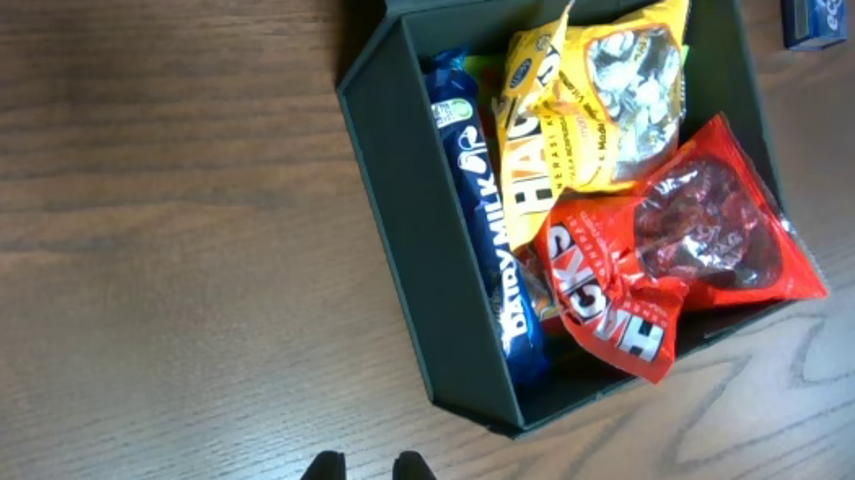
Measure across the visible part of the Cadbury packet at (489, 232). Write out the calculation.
True size ≈ 17.0 cm
Edge pixels: (443, 53), (528, 382)
Size in the image = √((528 − 443)² + (382 − 53)²) = 340 px
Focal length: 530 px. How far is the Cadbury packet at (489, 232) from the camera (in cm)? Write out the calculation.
Distance from the camera = focal length × true size ÷ size in the image = 530 × 17.0 ÷ 340 = 26.5 cm
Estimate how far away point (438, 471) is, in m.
0.298
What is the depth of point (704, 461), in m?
0.364
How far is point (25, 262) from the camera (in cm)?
23.4
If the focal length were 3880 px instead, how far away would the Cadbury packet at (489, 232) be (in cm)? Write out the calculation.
Distance from the camera = focal length × true size ÷ size in the image = 3880 × 17.0 ÷ 340 = 194.0 cm
